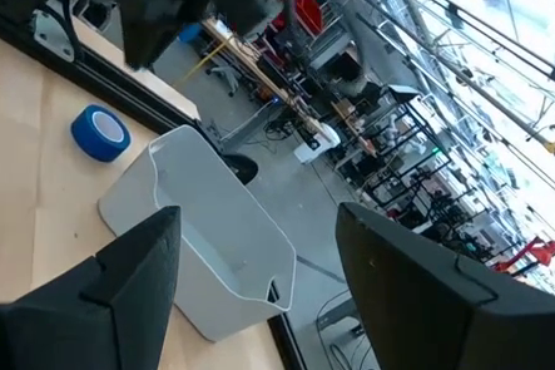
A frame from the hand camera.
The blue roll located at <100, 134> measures 6cm across.
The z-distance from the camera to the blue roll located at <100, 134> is 42cm.
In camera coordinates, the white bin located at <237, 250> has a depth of 49cm.
